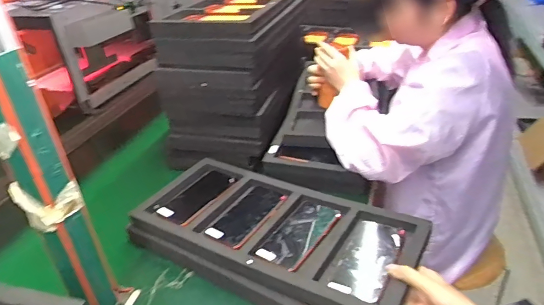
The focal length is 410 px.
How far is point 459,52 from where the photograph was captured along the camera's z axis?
0.791 m

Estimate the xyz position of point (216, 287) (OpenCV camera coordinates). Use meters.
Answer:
(-0.093, 0.226, 0.681)

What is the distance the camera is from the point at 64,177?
1.639 ft

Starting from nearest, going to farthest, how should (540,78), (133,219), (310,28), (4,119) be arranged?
(4,119) < (133,219) < (310,28) < (540,78)

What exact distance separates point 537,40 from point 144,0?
4.934 feet

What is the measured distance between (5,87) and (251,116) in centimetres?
50.1

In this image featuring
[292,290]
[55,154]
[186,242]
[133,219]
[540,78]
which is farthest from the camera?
[540,78]

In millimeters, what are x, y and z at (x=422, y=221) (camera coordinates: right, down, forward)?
(247, 114, 669)

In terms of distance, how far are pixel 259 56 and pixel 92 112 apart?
0.689 meters

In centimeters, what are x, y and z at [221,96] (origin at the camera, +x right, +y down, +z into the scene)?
(-10.6, -11.9, 85.6)

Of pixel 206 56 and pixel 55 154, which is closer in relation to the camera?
pixel 55 154

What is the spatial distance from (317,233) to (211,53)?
42.2cm

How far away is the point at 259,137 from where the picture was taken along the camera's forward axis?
0.888 meters

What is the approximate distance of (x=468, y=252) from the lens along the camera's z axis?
103.7cm

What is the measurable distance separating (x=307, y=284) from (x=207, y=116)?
17.96 inches

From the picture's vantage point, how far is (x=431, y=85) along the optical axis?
2.570 feet

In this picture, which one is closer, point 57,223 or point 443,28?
point 57,223

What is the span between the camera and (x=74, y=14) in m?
1.361

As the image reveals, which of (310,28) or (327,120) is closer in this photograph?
(327,120)

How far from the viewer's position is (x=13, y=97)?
16.74 inches

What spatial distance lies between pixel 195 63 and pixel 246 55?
0.433 feet

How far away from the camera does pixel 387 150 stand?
30.89 inches

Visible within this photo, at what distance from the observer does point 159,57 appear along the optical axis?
882 millimetres
